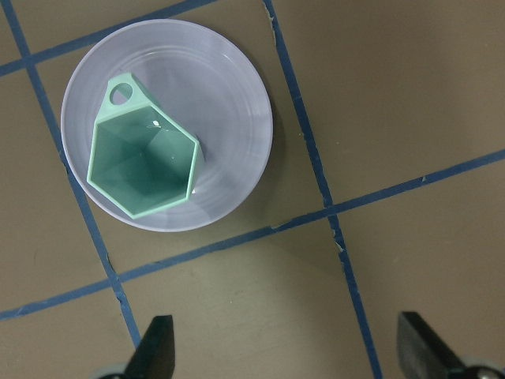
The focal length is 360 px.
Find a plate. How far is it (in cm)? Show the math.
Pixel: (206, 84)
Edges: (61, 125), (271, 125)
Apparent size = 271 - 61 = 210 px
Physical size ≈ 23.1 cm
Distance from the camera = focal length * physical size / apparent size = 360 * 23.1 / 210 = 39.6 cm
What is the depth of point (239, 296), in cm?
43.6
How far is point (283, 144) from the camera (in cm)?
42.0
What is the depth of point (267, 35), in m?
0.408
